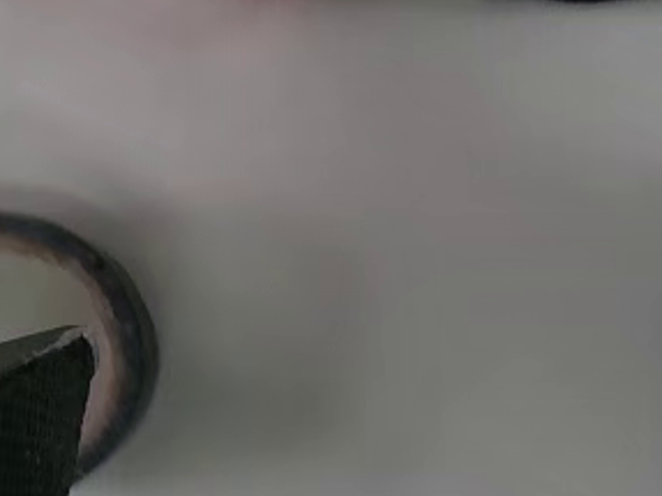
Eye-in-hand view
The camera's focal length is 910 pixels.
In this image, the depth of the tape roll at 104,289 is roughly 127 mm.
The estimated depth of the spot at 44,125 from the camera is 130 mm.
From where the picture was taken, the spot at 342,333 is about 130 mm away.
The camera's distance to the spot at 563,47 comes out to 134 mm.
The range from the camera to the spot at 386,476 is 127 mm.
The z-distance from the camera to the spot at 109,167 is 130 mm.
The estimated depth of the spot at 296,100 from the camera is 132 mm.
